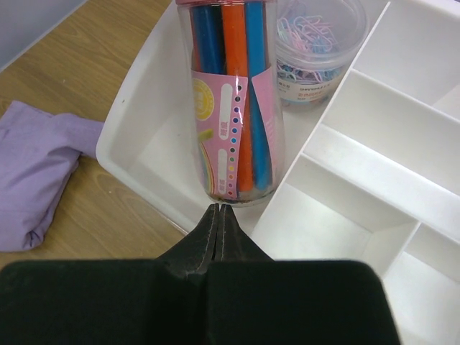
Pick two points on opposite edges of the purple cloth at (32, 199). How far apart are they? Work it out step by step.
Physical size ≈ 18.5 cm
Opposite edges: (21, 250), (52, 116)
Size in pixels = √((52 - 21)² + (250 - 116)²) = 138 px
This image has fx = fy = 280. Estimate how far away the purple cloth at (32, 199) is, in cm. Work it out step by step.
Distance = focal length · physical size / size in pixels = 280 · 18.5 / 138 = 37.5 cm
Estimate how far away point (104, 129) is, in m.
0.153
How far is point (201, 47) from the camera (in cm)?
11.7
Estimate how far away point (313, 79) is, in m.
0.176
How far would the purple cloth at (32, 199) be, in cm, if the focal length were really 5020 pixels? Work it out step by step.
Distance = focal length · physical size / size in pixels = 5020 · 18.5 / 138 = 673.0 cm
